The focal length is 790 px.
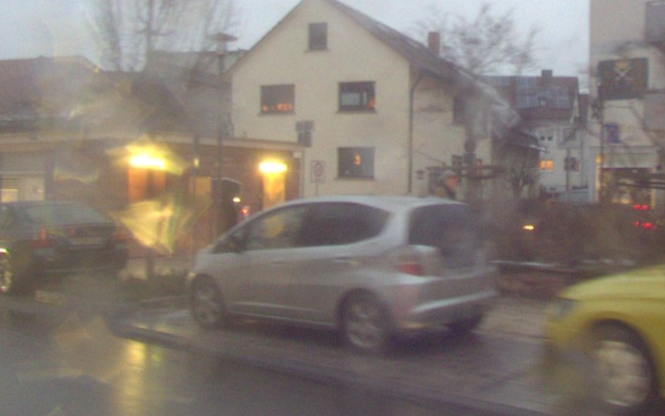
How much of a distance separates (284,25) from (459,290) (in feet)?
93.0

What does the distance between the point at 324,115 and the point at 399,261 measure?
2665 centimetres

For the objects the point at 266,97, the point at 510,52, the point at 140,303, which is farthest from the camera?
the point at 266,97

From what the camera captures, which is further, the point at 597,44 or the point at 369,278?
the point at 597,44

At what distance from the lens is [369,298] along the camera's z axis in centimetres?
743

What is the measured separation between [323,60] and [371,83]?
249cm

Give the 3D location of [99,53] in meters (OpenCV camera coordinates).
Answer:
(-3.31, -2.18, 11.99)

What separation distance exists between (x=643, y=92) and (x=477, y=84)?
14.9 metres

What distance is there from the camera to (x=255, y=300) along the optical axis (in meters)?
8.67

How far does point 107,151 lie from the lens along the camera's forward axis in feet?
63.9

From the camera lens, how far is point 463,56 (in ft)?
40.9

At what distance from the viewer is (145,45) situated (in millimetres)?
11754

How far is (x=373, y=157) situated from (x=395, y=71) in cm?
354

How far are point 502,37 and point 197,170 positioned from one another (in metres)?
7.40

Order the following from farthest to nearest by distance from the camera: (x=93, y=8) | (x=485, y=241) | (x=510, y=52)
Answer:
(x=510, y=52) > (x=93, y=8) > (x=485, y=241)

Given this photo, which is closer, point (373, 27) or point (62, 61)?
point (373, 27)

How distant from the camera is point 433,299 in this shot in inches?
290

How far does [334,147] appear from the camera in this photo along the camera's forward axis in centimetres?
3340

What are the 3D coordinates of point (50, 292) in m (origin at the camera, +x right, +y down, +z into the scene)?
(-4.01, 1.18, 12.23)

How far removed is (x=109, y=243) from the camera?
524 inches

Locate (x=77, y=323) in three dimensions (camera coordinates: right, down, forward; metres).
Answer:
(-3.12, 1.39, 10.47)

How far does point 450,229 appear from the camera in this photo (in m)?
8.45
